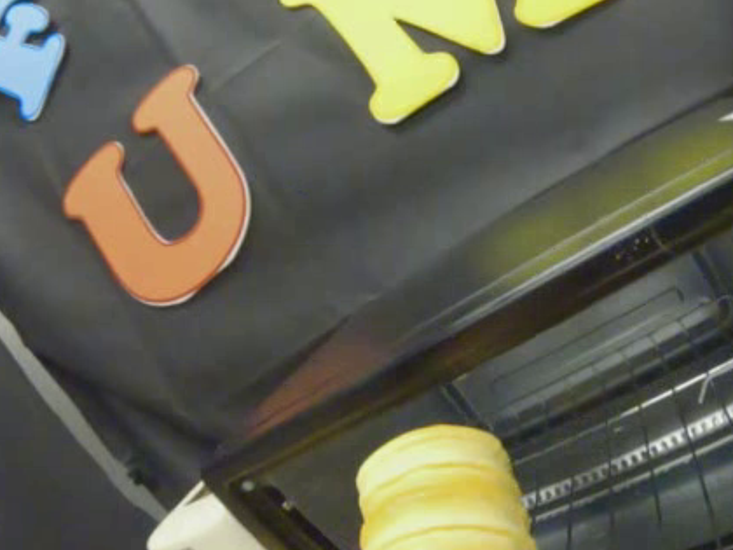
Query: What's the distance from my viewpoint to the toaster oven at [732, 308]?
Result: 0.295 m
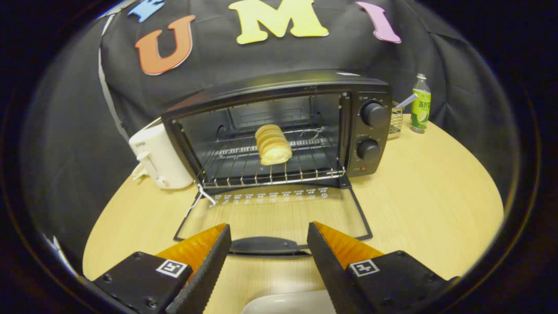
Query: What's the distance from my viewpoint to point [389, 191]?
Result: 0.238 m
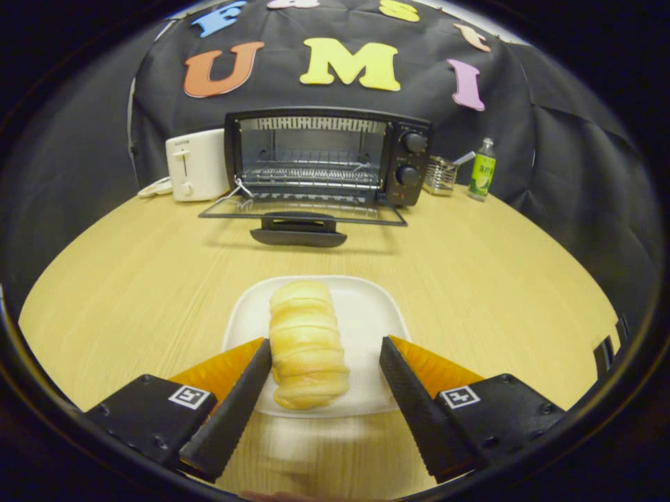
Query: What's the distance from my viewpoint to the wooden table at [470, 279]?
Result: 0.233 m
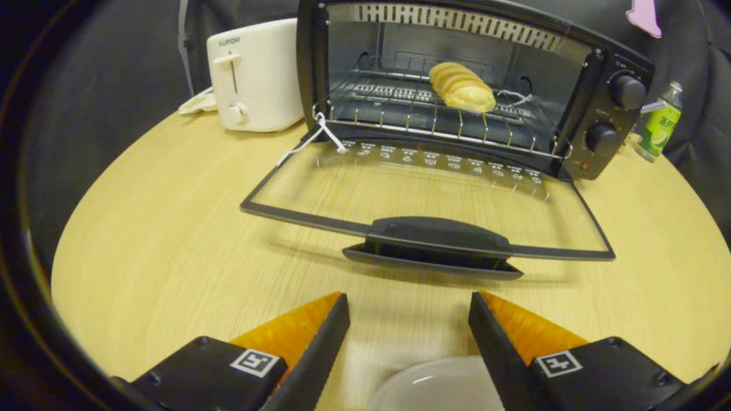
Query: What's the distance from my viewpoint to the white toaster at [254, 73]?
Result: 0.229 m
